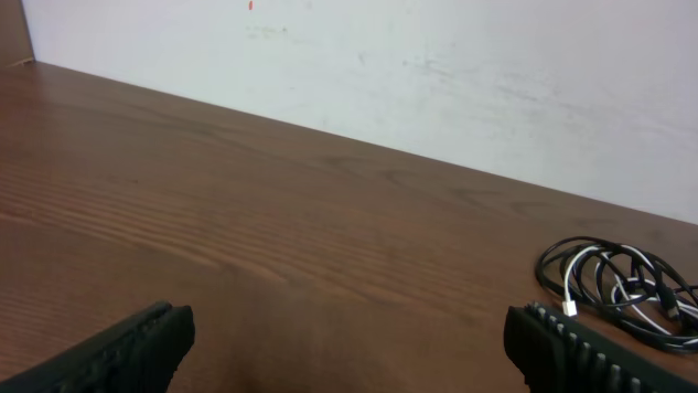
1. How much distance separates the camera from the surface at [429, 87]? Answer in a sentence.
The surface at [429, 87] is at a depth of 565 millimeters.
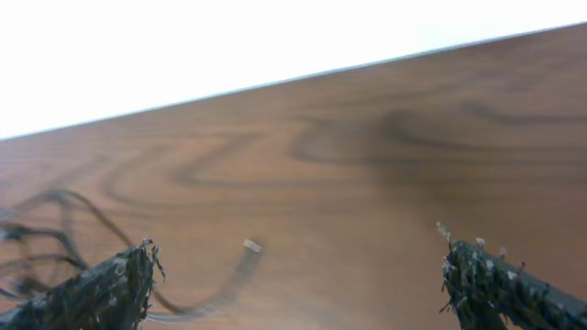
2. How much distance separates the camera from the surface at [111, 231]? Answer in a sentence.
The surface at [111, 231] is at a depth of 336 millimeters.
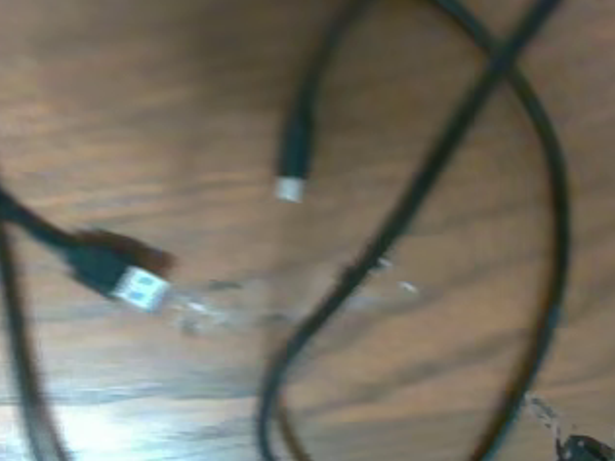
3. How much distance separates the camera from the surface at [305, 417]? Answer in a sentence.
The surface at [305, 417] is at a depth of 215 millimeters.
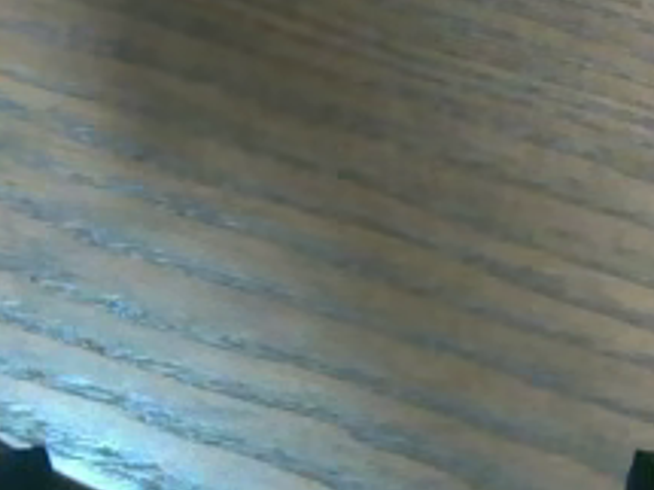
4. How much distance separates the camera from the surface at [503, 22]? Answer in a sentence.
The surface at [503, 22] is at a depth of 215 millimeters.
